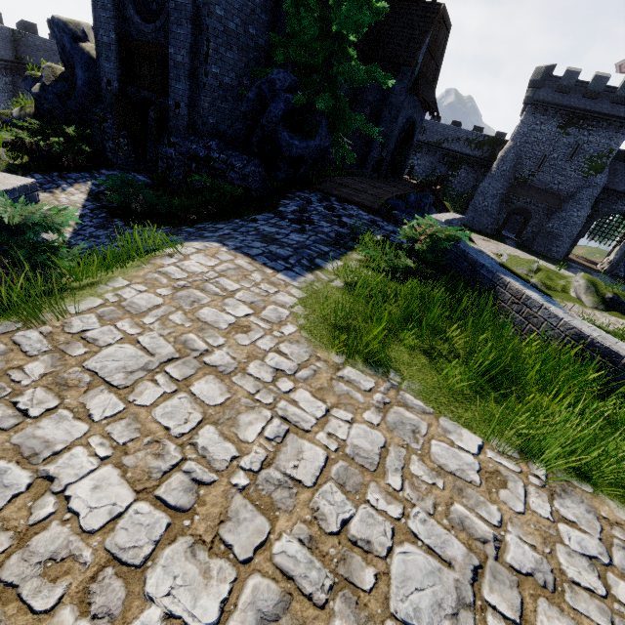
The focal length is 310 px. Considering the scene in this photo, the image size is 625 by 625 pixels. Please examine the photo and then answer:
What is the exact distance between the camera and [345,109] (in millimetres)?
11258

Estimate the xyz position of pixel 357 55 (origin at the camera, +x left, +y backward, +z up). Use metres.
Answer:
(-2.38, -16.39, 13.50)

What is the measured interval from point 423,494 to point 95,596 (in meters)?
2.06

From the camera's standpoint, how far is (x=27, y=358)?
99.0 inches

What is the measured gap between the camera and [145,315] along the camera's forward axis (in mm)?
3312

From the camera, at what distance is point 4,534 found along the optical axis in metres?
1.60

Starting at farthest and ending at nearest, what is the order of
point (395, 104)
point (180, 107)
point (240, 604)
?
point (395, 104) → point (180, 107) → point (240, 604)

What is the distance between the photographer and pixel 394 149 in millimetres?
20312

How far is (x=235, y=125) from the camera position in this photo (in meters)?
10.5

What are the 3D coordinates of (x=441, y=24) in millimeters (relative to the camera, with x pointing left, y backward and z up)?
(-7498, -18109, 16666)

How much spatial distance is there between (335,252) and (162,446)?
5.04 m

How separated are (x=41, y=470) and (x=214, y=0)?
12990 mm

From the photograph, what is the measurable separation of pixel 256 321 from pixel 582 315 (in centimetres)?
1500

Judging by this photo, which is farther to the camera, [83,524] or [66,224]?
[66,224]

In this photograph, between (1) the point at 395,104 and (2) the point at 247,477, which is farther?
(1) the point at 395,104

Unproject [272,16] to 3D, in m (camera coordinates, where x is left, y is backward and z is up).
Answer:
(1.46, -11.55, 10.95)

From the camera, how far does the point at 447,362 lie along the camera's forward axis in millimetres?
3967

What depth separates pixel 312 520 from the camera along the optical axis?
2.01 m

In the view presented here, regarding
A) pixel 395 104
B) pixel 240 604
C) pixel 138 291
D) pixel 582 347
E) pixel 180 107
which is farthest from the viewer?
pixel 395 104

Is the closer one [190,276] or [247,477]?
[247,477]

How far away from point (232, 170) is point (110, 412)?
10063 millimetres

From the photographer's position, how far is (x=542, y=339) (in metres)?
4.84

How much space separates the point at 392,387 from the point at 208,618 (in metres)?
2.35
